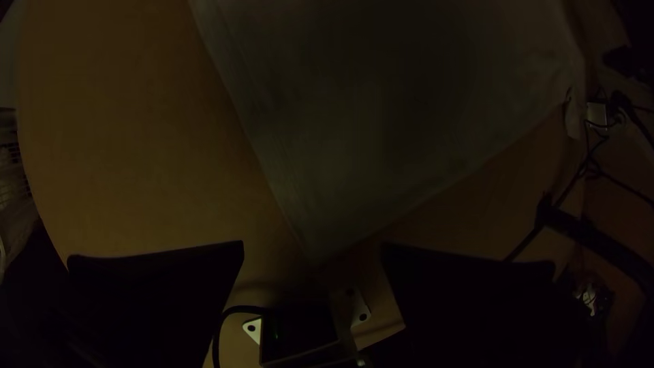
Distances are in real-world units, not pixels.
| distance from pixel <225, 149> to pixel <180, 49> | 0.083 m |
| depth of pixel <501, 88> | 0.160 m |
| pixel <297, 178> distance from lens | 0.159 m |
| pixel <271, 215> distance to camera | 0.163 m |
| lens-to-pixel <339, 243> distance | 0.175 m |
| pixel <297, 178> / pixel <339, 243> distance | 0.060 m |
